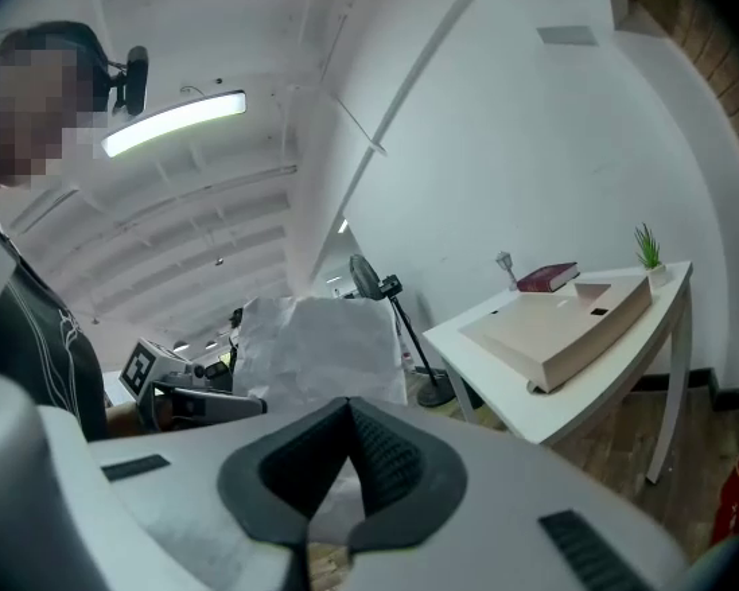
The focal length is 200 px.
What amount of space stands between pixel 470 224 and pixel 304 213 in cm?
282.5

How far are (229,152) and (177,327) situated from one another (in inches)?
196.19

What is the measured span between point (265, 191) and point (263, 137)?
1.230 m

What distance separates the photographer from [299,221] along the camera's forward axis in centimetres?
355.1

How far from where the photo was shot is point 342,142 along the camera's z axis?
1.631 meters

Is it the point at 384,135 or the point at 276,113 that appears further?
the point at 276,113

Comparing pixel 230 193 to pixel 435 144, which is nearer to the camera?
pixel 435 144

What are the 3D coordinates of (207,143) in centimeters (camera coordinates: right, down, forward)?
(-188.9, -182.4, 164.1)

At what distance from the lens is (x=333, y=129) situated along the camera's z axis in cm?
165.5

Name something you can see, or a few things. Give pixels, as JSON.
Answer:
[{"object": "paper", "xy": [322, 343]}]

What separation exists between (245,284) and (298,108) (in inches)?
173.87

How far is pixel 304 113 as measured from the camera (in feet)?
6.202

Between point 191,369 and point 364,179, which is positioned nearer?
point 191,369

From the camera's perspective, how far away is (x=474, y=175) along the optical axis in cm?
95.2

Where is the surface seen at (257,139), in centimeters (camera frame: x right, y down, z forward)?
(-142.5, -204.9, 202.5)

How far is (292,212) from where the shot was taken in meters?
3.703

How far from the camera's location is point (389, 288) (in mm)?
1566

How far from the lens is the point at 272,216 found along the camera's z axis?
3749 millimetres
